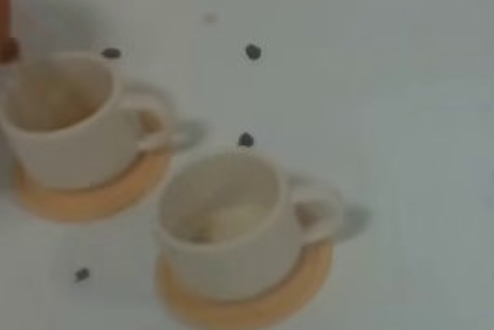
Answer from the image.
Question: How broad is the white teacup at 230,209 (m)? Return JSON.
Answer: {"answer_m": 0.06}

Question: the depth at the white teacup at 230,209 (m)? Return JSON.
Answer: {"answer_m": 0.47}

